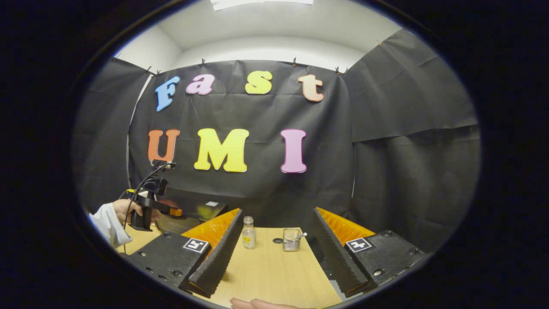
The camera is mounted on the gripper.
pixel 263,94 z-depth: 0.874 m
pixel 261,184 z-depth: 0.825 m
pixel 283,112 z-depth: 0.863 m
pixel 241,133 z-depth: 0.840 m
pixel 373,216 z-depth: 0.579 m
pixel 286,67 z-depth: 0.916 m
